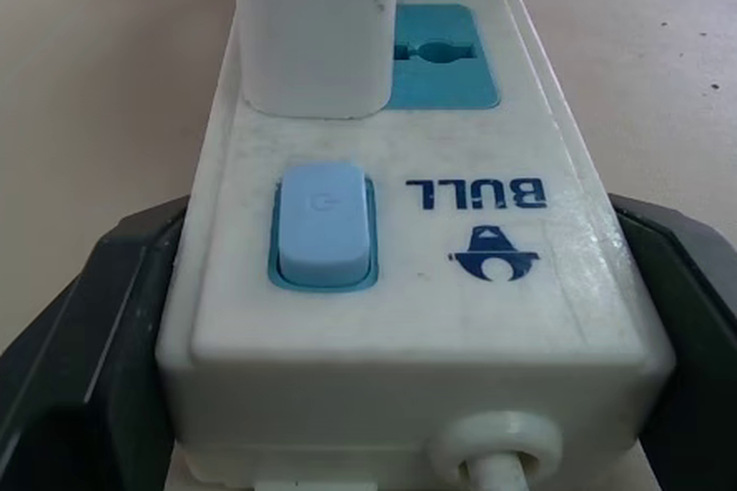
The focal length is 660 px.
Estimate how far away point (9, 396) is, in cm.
6.1
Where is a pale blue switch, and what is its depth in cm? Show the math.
Location: (321, 223)
Opposite edges: (272, 225), (373, 225)
Size in pixels = 373 − 272 = 101 px
Actual size ≈ 1.2 cm
Depth = focal length × actual size ÷ size in pixels = 660 × 1.2 ÷ 101 = 7.8 cm
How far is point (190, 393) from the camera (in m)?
0.070
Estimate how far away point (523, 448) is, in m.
0.071
